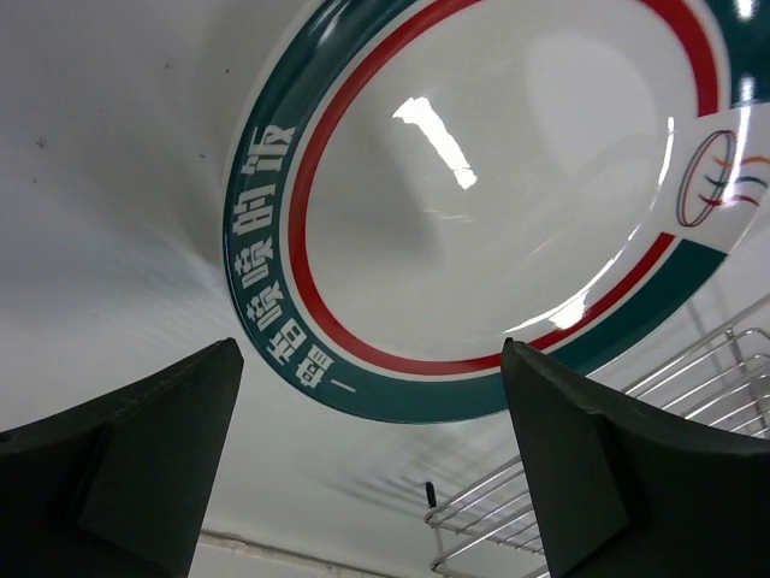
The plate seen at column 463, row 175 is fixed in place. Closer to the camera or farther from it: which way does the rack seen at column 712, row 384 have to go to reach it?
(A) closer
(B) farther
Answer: A
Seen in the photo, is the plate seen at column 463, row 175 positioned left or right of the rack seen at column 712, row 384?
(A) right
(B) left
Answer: B
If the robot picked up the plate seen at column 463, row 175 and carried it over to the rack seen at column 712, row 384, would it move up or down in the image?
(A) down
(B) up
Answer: A
